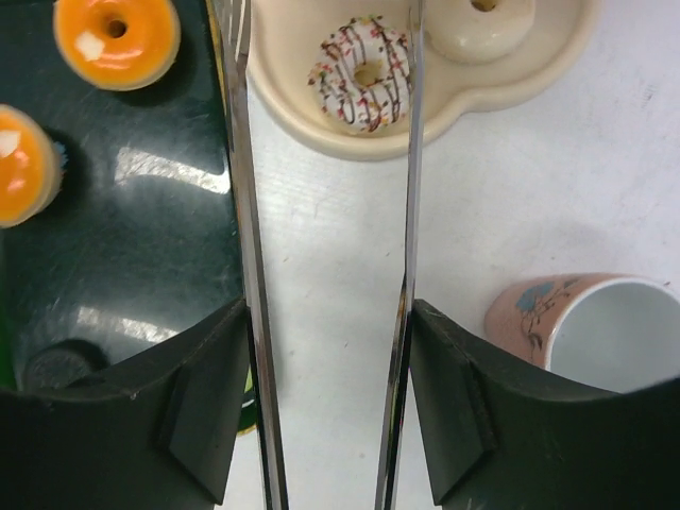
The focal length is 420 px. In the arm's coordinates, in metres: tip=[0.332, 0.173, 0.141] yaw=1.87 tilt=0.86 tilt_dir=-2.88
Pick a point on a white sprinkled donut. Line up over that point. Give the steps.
White sprinkled donut: at (359, 73)
Where the gripper would land: (323, 279)
Error right in the picture ≈ 0.021 m
Error up in the picture ≈ 0.128 m
Picture right, in the arm's axes = (cos(yaw), sin(yaw)) = (cos(1.87), sin(1.87)) = (-0.295, 0.956)
Picture up, in the arm's axes = (-sin(yaw), cos(yaw)) = (-0.956, -0.295)
Move = error right × picture right + error up × picture up = 0.021 × (-0.295, 0.956) + 0.128 × (-0.956, -0.295) = (-0.129, -0.018) m
Target = tip + move = (0.332, 0.173) + (-0.129, -0.018) = (0.203, 0.155) m
Length of the move = √((-0.129)² + (-0.018)²) = 0.130 m
Lined up to begin with (within 0.02 m)? 0.130 ≥ 0.02, so no
